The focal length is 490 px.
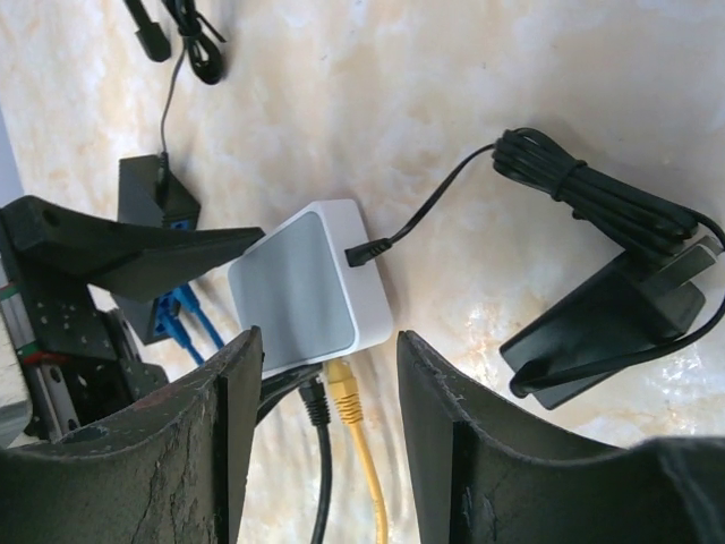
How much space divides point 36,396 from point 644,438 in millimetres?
212

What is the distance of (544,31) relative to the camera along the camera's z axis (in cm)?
16.3

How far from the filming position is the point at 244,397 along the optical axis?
11.5 cm

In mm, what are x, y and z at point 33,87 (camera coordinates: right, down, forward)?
(-349, -195, 500)

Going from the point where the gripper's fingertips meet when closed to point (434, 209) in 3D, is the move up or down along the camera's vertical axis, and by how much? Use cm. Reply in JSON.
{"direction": "up", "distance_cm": 4.8}

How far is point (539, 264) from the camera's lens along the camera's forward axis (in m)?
0.184

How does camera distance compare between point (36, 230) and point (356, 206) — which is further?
point (356, 206)

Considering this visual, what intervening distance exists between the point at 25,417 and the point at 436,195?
15.8cm

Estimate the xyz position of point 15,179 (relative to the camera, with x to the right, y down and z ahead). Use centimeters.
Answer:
(-48.7, -13.0, 66.0)

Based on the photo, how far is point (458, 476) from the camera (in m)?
0.077

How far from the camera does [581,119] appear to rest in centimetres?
16.2

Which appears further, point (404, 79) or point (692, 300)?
point (404, 79)

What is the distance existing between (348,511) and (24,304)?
225mm

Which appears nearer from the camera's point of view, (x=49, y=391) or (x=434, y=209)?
(x=49, y=391)

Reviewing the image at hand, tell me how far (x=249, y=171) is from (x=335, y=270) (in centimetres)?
10.6

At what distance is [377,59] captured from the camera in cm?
20.8

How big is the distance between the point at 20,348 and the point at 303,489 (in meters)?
0.228

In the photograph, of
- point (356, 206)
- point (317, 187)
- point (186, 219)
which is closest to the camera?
point (356, 206)

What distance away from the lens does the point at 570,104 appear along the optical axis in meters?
0.164

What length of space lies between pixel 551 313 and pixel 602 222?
0.102 ft

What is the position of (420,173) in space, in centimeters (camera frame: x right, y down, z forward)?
(2.4, -4.1, 20.9)

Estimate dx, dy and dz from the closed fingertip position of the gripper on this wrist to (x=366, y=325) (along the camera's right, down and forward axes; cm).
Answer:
(1.2, 0.2, 6.5)

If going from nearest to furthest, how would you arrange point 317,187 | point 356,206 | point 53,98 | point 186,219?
1. point 356,206
2. point 317,187
3. point 186,219
4. point 53,98

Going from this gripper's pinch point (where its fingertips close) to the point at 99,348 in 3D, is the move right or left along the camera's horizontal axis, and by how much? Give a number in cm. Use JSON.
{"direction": "left", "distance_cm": 9.8}

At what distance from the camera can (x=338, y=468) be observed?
301 mm

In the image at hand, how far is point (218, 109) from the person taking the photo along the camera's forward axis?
0.960ft

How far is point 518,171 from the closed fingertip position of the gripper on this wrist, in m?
0.083
